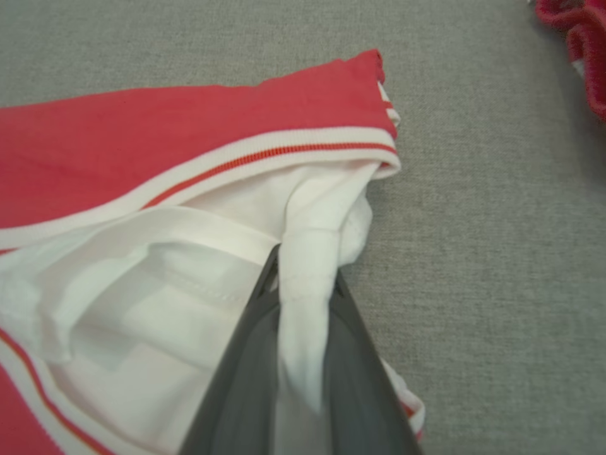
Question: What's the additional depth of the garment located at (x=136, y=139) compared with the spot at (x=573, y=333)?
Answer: 2.3 cm

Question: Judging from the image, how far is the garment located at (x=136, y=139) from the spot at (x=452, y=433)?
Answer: 16.3 cm

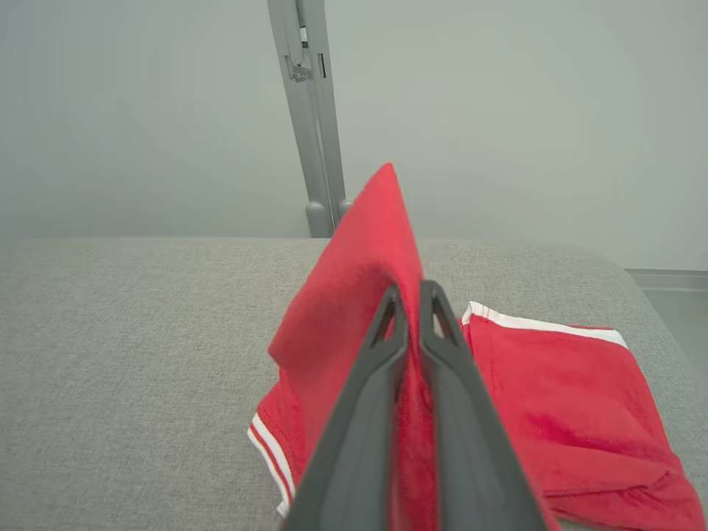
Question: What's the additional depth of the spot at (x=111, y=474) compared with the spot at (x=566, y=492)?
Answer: 7.3 cm

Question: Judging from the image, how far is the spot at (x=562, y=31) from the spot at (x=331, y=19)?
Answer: 34.0 cm

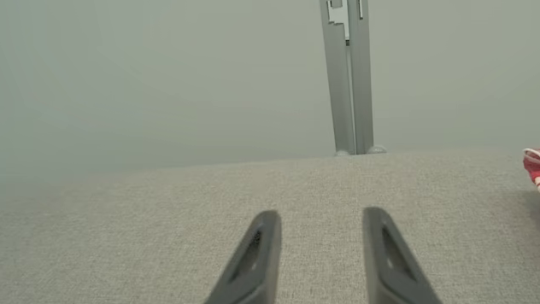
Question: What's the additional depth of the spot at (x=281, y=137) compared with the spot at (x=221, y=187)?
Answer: 36.6 cm

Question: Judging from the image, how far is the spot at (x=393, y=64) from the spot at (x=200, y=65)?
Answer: 34.0 cm

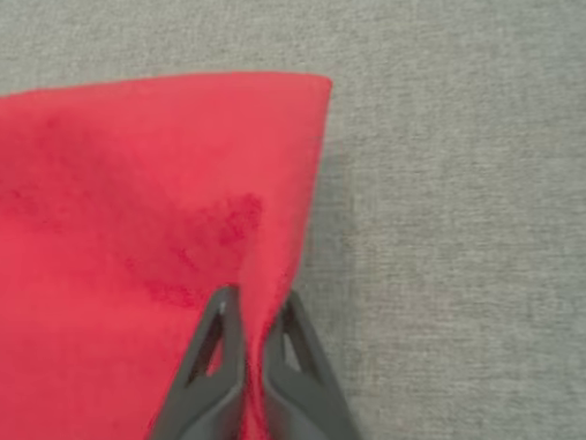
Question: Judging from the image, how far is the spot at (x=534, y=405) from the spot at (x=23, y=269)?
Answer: 13.6 cm

